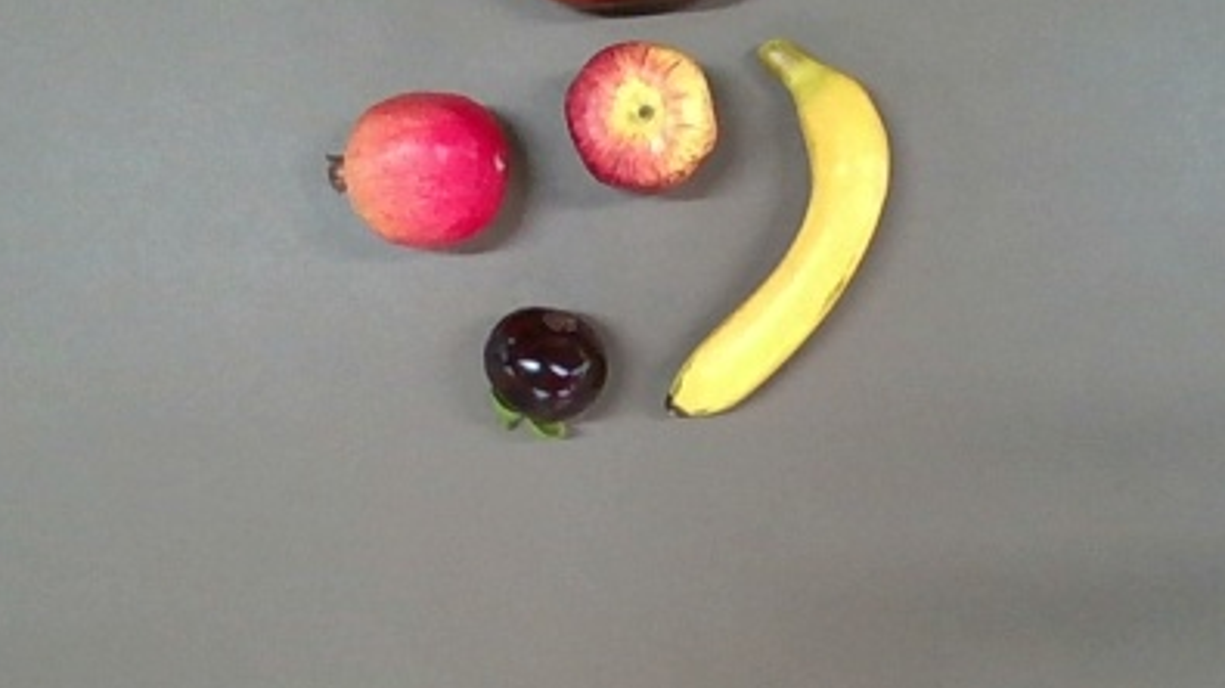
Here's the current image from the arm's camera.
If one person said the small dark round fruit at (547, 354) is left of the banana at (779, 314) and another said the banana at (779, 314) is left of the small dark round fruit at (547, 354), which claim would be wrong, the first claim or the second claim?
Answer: the second claim
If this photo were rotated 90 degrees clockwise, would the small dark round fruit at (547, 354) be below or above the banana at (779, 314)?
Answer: above
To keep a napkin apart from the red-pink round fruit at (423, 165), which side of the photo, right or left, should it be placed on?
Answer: right
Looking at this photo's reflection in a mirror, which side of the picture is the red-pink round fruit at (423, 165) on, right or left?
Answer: right
